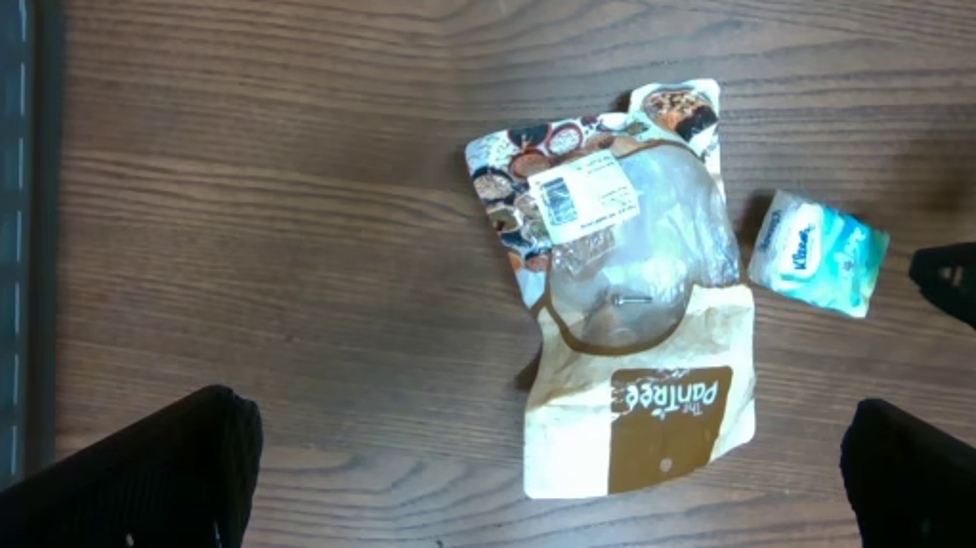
Operator: After flipping this image so top swaps with bottom, is the small teal packet at (818, 254) on the left or right?
Robot: Right
Operator: With col = 1 - int(2 * x / width), which index would the small teal packet at (818, 254) get, column 0 or column 1?
Robot: Column 0
